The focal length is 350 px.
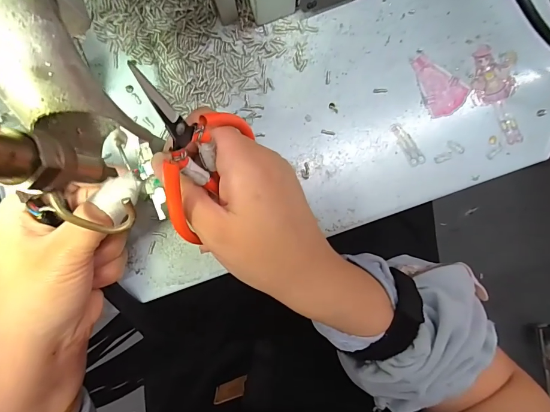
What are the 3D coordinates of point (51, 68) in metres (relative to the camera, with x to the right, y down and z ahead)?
(-0.076, -0.047, 0.118)

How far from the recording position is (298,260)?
0.183 m

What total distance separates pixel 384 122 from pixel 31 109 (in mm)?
197

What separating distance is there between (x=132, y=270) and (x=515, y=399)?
280 mm

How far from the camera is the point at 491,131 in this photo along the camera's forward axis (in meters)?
0.234

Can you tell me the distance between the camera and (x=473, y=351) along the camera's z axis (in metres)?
0.220

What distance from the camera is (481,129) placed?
234 millimetres

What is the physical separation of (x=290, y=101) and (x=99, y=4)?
0.145 metres

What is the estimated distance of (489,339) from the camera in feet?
0.744

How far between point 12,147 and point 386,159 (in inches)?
8.05

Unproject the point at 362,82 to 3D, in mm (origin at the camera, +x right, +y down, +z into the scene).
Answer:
(59, -84, 235)

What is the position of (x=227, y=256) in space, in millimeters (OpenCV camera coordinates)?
(-24, 26, 179)

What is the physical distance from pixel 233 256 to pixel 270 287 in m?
0.027

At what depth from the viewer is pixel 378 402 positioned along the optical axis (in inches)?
10.28

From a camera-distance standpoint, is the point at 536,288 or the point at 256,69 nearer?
the point at 256,69

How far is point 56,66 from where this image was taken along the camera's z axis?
0.390 feet

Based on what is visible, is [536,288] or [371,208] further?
[536,288]

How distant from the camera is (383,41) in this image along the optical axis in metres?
0.234

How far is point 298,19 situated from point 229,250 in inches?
6.46

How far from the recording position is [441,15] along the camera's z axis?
0.764 ft
